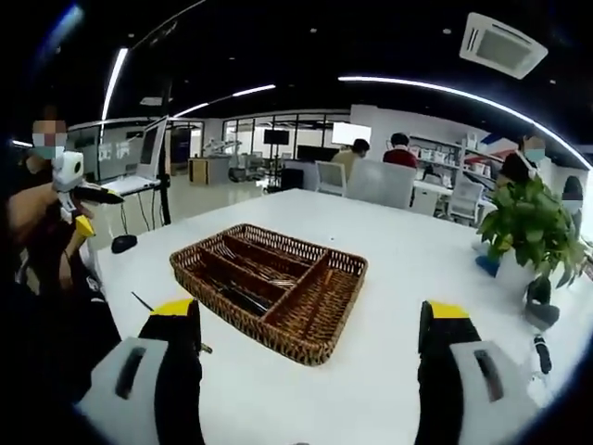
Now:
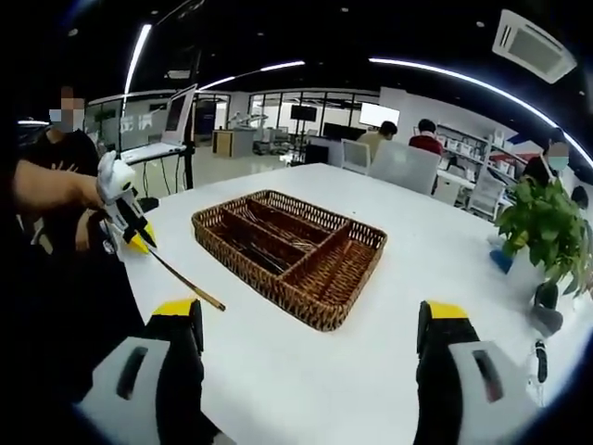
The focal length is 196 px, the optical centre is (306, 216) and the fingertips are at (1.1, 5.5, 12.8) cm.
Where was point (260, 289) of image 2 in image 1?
[244, 330]
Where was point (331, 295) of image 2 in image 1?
[316, 329]
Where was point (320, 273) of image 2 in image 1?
[302, 307]
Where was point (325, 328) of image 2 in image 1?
[313, 363]
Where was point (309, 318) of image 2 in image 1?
[295, 355]
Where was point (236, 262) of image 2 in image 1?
[217, 304]
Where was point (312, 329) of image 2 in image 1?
[300, 364]
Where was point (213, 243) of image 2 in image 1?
[193, 285]
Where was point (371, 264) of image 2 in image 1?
[353, 295]
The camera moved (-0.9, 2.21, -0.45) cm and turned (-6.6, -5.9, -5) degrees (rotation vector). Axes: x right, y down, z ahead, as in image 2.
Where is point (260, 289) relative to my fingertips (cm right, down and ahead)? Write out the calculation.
In image 1: (244, 330)
Lens distortion: too large to triangulate
Estimated depth ≈ 27.9 cm
Right of the camera ≈ -7.0 cm
Down from the camera ≈ 11.1 cm
From the fingertips = (right, down, depth) − fingertips = (-7.0, 11.1, 27.9) − (1.1, 5.5, 12.8) = (-8.1, 5.6, 15.1) cm
Would closing now pinch that exact spot? no
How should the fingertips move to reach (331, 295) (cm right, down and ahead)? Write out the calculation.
In image 1: (316, 329)
Lens distortion: too large to triangulate
Estimated depth ≈ 29.1 cm
Right of the camera ≈ 3.9 cm
Down from the camera ≈ 12.4 cm
From the fingertips = (right, down, depth) − fingertips = (3.9, 12.4, 29.1) − (1.1, 5.5, 12.8) = (2.8, 6.9, 16.3) cm
Would closing now pinch that exact spot? no
